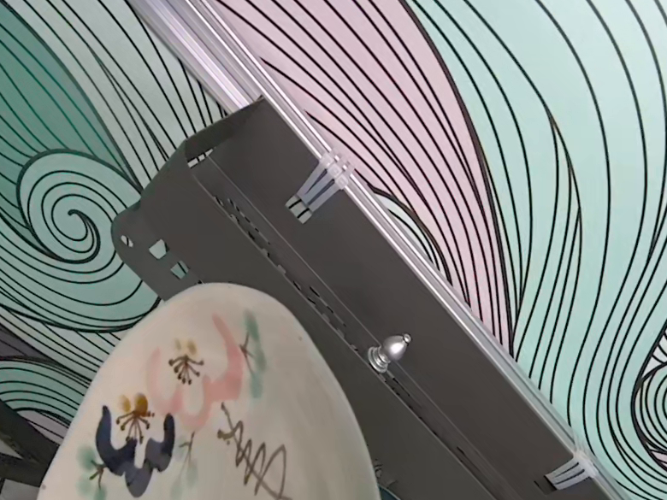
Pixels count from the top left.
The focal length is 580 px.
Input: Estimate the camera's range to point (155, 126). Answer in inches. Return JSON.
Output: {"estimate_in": 16.9}
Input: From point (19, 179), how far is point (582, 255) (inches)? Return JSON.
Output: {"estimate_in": 16.7}
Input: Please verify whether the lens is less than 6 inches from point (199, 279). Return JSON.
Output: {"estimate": false}
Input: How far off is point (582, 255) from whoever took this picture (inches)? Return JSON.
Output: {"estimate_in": 15.2}
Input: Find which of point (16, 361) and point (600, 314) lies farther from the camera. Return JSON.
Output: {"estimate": "point (16, 361)"}
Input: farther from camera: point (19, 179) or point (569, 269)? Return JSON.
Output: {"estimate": "point (19, 179)"}
